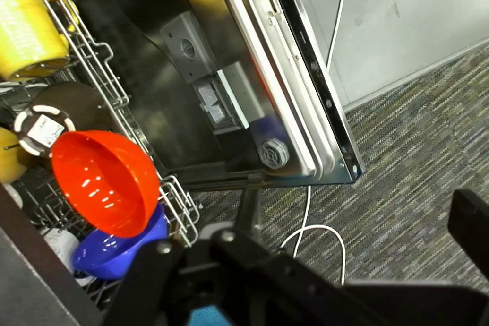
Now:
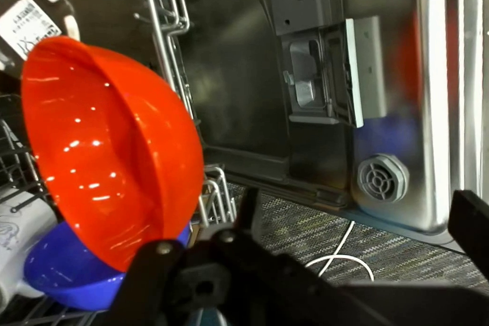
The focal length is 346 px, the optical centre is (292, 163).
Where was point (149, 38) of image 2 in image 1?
[107, 115]
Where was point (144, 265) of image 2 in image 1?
on the gripper
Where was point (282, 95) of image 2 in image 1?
[205, 119]
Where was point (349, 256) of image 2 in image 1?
[315, 225]
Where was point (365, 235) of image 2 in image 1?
[322, 204]
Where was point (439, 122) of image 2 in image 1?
[287, 112]
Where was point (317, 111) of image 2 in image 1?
[228, 124]
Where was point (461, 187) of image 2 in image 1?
[314, 144]
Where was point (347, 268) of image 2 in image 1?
[316, 236]
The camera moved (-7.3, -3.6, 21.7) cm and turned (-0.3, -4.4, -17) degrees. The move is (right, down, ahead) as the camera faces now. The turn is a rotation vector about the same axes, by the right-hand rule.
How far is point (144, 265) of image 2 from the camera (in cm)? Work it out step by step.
Match in image 1: it moves with the camera, so can't triangulate
Depth by eye ≈ 9.7 cm
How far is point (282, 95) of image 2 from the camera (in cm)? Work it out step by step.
Match in image 1: (205, 119)
Lens distortion: small
Without the rotation = (205, 119) rotated by (0.3, 4.4, 17) degrees = (249, 99)
Parallax in x = 249 − 282 = -33 px
Pixels from centre = 249 − 292 = -43 px
Depth = (focal length × move right − pixels from centre × move ahead) ÷ parallax = (346 × (-7.3) − (-43) × 21.7) ÷ (-33) = (-2525.8 − (-933.1)) ÷ (-33) = -1592.7 ÷ (-33) = 48.3 cm
